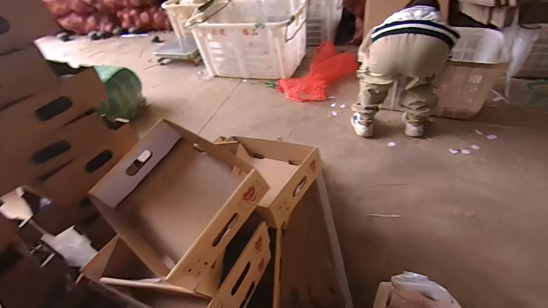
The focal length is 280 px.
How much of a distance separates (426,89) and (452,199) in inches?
17.14

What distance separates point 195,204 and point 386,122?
1.009 meters

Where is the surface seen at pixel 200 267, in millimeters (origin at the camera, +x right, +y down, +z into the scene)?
(-118, 184, 456)

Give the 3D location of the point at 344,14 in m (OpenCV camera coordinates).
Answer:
(0.532, -1.055, 2.096)

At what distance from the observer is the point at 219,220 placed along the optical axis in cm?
45.8

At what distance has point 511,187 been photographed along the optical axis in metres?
0.940

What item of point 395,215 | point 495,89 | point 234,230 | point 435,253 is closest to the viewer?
point 234,230

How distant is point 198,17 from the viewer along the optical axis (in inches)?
68.13

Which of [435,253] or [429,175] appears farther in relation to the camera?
[429,175]

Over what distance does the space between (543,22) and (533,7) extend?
0.100 m

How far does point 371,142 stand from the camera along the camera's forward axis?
3.933 feet

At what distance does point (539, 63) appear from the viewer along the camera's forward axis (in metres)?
1.335

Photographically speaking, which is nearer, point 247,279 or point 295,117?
point 247,279

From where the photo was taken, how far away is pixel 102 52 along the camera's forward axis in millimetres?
2411

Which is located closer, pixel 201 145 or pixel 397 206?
pixel 201 145

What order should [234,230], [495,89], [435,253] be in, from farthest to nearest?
[495,89] > [435,253] > [234,230]

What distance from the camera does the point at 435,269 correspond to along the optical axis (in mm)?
806

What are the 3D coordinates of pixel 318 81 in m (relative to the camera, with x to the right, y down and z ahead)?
(0.251, -0.407, 1.555)

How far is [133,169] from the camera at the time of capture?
636mm

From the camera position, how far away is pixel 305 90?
149.8 cm

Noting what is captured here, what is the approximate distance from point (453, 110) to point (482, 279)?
73.5cm

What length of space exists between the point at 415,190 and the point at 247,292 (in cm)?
72.1

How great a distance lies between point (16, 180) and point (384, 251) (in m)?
0.999
